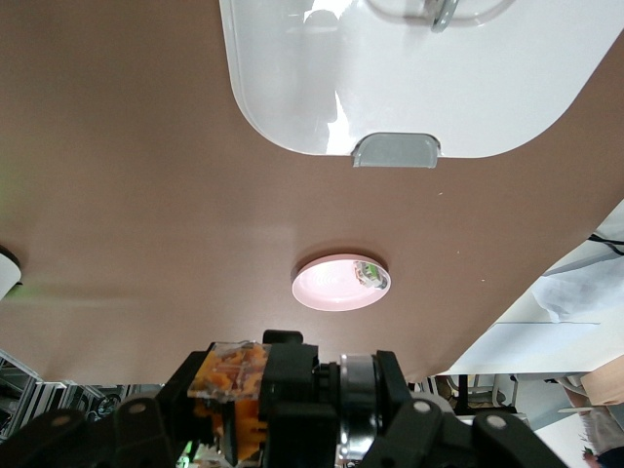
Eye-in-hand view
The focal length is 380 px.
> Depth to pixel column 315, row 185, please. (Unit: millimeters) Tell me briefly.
The depth is 516 millimeters.
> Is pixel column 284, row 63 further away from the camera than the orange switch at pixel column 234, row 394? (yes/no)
Yes.
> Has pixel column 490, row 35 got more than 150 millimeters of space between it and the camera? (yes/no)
Yes.
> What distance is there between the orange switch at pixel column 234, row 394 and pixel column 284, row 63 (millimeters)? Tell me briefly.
About 189 millimeters.
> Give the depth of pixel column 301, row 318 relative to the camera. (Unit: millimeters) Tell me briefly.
Pixel column 301, row 318 sits about 834 millimeters away.
